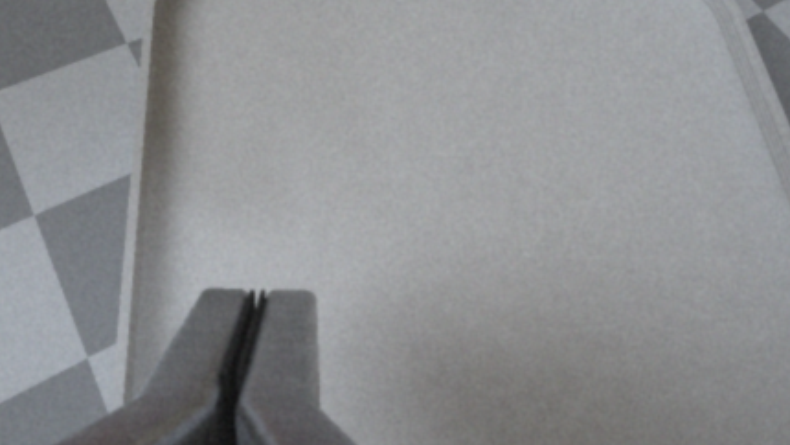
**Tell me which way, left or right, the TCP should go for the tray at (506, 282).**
Right.

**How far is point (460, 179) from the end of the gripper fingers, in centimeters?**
7.7 cm.

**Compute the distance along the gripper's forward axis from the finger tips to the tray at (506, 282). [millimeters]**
43 mm.

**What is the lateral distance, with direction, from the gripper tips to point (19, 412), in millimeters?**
Left by 57 mm.

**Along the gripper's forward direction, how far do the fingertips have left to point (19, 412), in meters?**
0.016 m.

